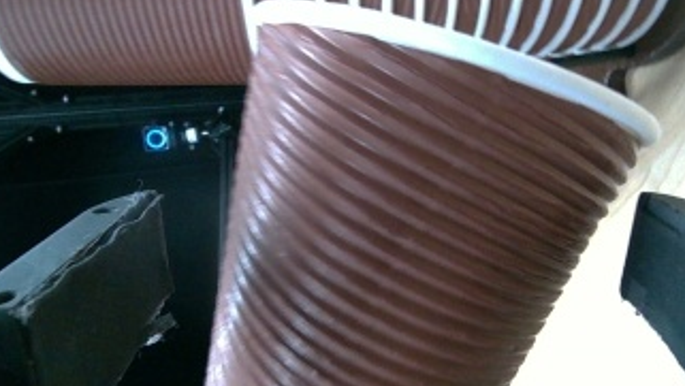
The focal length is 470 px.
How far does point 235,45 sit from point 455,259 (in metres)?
0.149

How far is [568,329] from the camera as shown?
0.341 meters

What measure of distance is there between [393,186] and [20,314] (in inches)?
2.05

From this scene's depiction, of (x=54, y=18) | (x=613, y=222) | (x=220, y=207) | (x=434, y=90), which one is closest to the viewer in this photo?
(x=434, y=90)

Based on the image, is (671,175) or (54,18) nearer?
(54,18)

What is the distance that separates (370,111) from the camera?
0.072 metres

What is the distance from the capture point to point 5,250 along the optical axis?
4.274 feet

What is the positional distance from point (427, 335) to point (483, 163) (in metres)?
0.031

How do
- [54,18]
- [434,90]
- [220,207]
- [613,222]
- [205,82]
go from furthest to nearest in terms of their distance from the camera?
1. [220,207]
2. [613,222]
3. [205,82]
4. [54,18]
5. [434,90]

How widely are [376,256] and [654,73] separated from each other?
236 millimetres

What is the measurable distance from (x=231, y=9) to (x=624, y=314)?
27.9 cm

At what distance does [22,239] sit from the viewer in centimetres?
132.3

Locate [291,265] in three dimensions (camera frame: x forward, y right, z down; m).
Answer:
(0.082, -0.009, 0.013)

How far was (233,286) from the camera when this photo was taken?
0.303 ft

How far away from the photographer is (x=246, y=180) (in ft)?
0.298

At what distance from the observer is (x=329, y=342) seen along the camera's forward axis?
0.081 metres

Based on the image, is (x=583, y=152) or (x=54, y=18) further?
(x=54, y=18)

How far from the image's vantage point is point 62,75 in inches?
7.87

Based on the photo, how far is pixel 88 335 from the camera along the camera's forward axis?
69 mm

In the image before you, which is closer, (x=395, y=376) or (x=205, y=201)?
(x=395, y=376)

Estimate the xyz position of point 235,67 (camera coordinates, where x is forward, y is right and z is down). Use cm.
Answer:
(20.2, -4.6, -5.5)

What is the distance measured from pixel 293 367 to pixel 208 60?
0.151 metres

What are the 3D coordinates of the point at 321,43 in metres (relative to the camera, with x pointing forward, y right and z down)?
(0.075, -0.003, -0.024)
